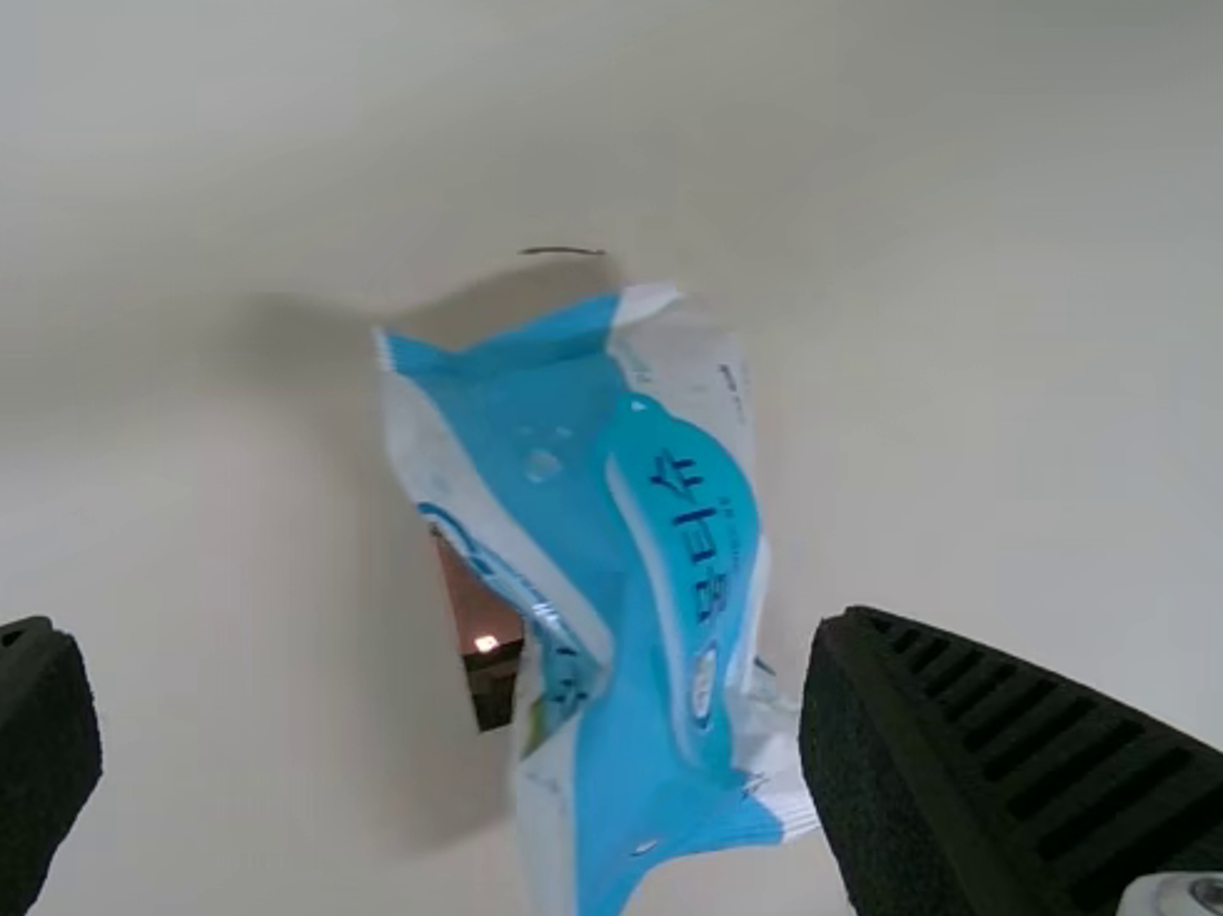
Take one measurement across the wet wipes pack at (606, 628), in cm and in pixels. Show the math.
Actual span ≈ 12.5 cm
Opposite edges: (550, 315), (650, 870)
Span in the image = sqrt((650 - 550)^2 + (870 - 315)^2) = 564 px
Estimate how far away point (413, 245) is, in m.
0.246
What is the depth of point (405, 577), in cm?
24.3
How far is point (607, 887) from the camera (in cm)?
20.3
